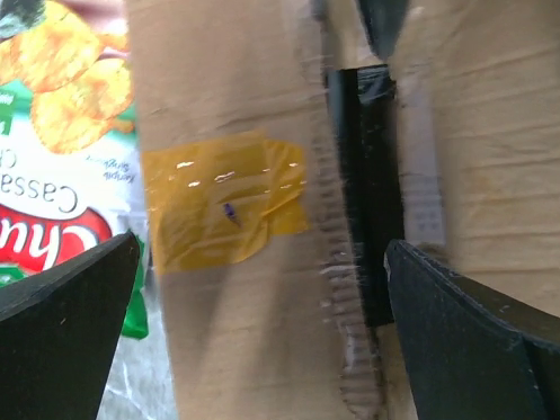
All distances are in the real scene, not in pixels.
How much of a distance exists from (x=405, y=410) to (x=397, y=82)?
11.1cm

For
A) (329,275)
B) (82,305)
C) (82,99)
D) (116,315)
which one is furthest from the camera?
(82,99)

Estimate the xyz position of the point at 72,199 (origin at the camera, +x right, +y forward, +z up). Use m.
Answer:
(-0.139, 0.294, 0.007)

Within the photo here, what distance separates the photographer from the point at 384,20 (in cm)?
14.4

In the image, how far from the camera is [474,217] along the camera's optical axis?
144 millimetres

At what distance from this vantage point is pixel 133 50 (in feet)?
0.572

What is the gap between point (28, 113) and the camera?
294 millimetres

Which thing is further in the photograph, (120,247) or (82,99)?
(82,99)

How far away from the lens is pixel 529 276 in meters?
0.141

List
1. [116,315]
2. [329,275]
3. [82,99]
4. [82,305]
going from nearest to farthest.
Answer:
[82,305]
[116,315]
[329,275]
[82,99]

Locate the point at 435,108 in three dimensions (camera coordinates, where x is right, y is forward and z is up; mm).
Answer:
(52, 146, 34)

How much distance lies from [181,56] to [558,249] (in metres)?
0.149

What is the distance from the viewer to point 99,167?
0.969 feet

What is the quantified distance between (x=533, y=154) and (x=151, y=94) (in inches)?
5.46

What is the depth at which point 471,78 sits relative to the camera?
0.472 ft

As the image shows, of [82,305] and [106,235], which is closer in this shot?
[82,305]

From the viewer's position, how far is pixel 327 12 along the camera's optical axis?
157 millimetres

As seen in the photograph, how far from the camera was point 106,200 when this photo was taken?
298 millimetres

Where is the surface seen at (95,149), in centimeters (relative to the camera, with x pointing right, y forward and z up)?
(-12.4, 29.4, 4.1)

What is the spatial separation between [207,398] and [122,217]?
177 millimetres

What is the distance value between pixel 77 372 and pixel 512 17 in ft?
0.541

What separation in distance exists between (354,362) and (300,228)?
4.9cm

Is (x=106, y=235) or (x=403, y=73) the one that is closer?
(x=403, y=73)
